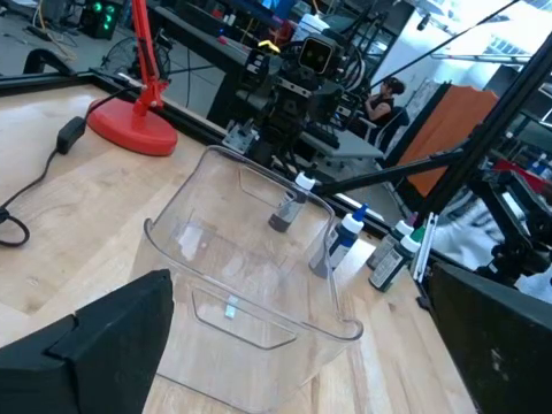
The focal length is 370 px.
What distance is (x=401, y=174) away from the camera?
75.2 centimetres

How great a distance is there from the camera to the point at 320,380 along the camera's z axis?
0.355 m

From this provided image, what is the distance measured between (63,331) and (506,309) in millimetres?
86

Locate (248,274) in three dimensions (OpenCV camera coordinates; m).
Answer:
(-0.033, 0.080, 0.443)

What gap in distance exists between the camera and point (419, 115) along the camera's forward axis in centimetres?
314.8

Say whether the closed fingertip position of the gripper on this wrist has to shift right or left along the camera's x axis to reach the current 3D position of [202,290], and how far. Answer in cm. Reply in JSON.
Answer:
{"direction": "left", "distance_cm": 5.3}

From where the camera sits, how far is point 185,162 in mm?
622

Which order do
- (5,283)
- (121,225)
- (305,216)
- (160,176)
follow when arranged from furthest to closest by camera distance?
(160,176) → (305,216) → (121,225) → (5,283)

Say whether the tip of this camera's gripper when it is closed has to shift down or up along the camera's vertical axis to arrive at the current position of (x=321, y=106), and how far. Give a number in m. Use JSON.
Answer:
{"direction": "up", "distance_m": 0.168}

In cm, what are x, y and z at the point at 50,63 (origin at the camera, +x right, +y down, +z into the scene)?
(-39.4, -24.9, 63.2)

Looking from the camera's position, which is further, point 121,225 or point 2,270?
point 121,225

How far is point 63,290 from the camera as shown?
29.1 centimetres

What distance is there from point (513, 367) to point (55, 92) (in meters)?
0.695

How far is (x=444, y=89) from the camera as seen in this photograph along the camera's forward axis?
125.06 inches

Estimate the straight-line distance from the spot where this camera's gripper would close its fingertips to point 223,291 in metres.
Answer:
0.134

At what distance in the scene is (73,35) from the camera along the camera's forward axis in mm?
3651

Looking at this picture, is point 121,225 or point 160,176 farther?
point 160,176

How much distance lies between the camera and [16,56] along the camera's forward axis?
2785 millimetres

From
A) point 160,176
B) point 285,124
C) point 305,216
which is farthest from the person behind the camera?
point 285,124

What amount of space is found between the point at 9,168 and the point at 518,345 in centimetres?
45.3

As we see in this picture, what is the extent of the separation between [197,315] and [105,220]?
203 mm

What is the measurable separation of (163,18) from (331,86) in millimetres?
888

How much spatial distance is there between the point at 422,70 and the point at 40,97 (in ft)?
13.310

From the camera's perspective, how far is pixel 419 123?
3.170 meters

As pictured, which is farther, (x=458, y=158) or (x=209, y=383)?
(x=458, y=158)

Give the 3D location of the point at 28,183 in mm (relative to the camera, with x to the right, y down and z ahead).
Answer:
(-258, -24, 376)

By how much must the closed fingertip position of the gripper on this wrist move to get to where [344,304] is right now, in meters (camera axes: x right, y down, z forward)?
(0.084, 0.110, 0.390)
